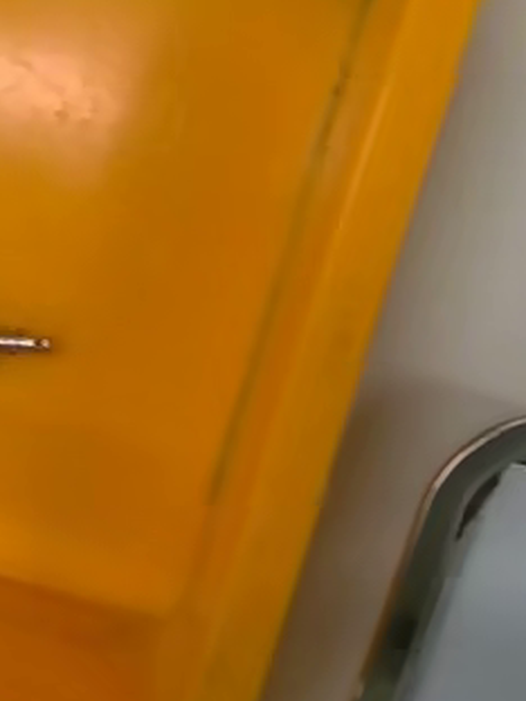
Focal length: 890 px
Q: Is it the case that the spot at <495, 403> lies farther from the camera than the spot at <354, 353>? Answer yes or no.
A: Yes.
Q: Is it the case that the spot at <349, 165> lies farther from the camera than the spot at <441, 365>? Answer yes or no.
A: No.
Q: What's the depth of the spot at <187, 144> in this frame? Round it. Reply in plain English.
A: Roughly 0.26 m.
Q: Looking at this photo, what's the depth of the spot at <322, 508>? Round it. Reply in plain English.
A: The spot at <322, 508> sits about 0.28 m away.
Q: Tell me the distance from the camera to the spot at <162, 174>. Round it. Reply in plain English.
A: Maybe 0.26 m.
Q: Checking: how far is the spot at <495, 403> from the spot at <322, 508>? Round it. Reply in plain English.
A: approx 0.06 m
